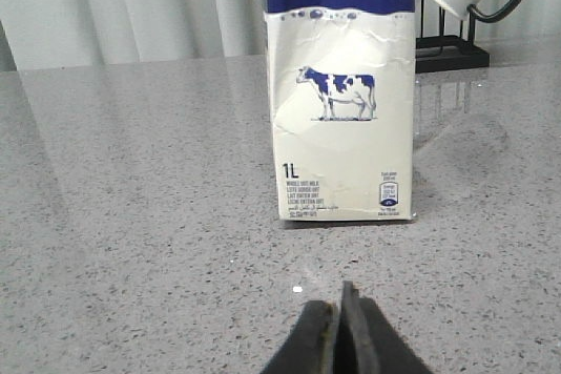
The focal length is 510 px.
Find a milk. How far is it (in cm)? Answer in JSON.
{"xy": [341, 42], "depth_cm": 24.5}
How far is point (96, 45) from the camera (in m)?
0.757
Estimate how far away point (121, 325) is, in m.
0.229
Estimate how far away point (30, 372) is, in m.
0.207
